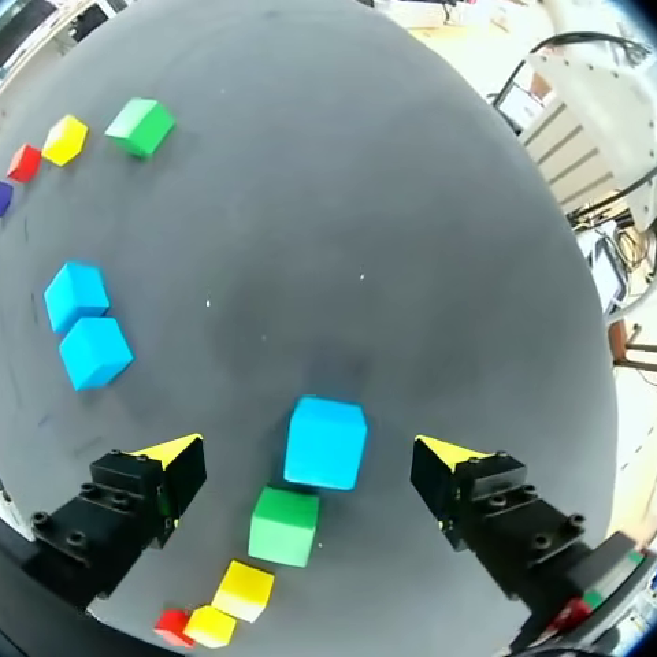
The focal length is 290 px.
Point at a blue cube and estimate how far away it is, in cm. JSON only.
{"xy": [326, 441], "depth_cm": 10.6}
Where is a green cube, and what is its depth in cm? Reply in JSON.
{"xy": [285, 524], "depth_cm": 11.0}
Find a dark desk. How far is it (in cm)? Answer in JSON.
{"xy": [404, 207], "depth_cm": 13.0}
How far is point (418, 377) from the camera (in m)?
0.131
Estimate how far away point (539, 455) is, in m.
0.122
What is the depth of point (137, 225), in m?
0.146
